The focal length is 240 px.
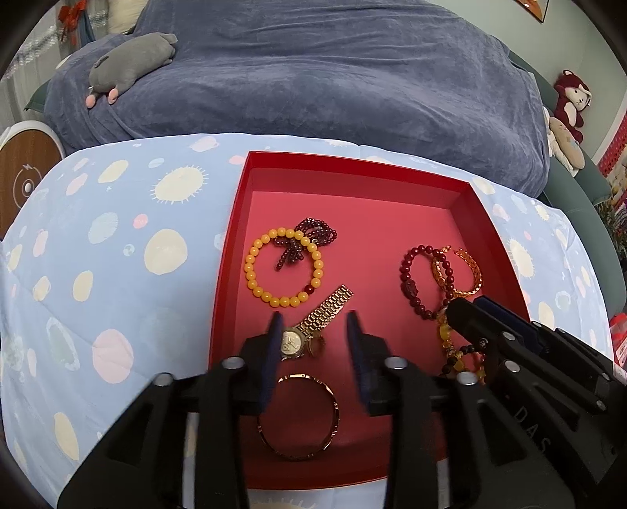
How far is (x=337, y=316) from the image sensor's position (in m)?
0.178

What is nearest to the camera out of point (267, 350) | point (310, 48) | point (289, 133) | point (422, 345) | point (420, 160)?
point (267, 350)

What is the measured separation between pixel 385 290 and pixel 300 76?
69.8cm

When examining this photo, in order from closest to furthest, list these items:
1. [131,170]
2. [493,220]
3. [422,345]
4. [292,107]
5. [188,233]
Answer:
[422,345] < [188,233] < [131,170] < [493,220] < [292,107]

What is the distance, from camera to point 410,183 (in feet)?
0.760

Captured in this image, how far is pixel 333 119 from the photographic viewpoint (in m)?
0.626

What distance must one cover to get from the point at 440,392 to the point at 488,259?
197mm

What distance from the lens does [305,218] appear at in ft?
0.733

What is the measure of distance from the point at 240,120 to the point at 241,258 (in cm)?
60.3

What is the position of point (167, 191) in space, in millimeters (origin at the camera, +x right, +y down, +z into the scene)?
(-164, -71, 227)

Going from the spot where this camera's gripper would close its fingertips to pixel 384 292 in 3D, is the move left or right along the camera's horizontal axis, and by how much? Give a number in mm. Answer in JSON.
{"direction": "right", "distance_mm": 59}

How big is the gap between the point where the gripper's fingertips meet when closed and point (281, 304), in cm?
5.0

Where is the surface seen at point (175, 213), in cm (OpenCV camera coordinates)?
(-13.9, -4.1, 21.2)

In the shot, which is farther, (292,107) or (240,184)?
(292,107)

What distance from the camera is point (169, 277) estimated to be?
0.577 ft

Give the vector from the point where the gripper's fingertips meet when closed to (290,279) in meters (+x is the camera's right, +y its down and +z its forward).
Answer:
(-0.018, -0.015, 0.059)

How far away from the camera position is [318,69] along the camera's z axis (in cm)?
63.3

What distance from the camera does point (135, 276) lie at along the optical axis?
0.558 feet

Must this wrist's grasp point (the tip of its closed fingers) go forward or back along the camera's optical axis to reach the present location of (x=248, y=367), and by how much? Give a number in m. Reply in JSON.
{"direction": "back", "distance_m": 0.054}

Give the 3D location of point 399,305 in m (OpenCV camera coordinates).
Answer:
(0.071, 0.042, 0.189)

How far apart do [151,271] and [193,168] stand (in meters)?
0.141

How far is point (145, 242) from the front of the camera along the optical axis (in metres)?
0.189

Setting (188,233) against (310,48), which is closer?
(188,233)

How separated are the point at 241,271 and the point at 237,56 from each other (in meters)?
1.008

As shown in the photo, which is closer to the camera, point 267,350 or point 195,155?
point 267,350

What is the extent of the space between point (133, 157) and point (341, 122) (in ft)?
1.851

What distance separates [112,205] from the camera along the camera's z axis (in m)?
0.207
